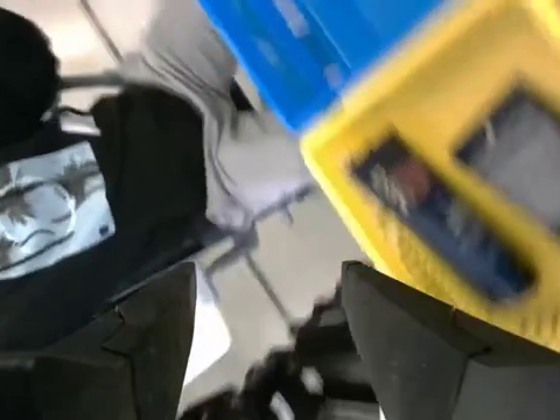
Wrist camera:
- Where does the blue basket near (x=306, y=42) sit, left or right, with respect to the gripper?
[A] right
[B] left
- [A] right
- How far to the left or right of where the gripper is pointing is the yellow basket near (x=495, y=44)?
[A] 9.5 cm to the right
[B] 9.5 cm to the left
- [A] 9.5 cm to the right
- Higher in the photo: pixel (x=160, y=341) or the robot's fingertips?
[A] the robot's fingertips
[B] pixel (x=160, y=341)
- [A] the robot's fingertips
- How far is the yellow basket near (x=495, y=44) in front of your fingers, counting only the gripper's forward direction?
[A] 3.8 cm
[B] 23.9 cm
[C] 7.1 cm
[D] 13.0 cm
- [C] 7.1 cm
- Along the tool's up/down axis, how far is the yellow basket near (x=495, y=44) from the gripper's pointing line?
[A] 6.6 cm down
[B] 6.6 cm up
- [B] 6.6 cm up
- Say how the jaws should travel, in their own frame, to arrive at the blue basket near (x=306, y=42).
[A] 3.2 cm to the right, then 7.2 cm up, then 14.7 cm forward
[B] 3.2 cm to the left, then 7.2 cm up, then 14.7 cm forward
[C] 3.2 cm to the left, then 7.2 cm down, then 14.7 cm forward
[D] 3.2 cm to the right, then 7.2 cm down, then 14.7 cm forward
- [A] 3.2 cm to the right, then 7.2 cm up, then 14.7 cm forward
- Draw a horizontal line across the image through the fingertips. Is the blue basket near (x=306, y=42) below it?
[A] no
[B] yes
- [A] no
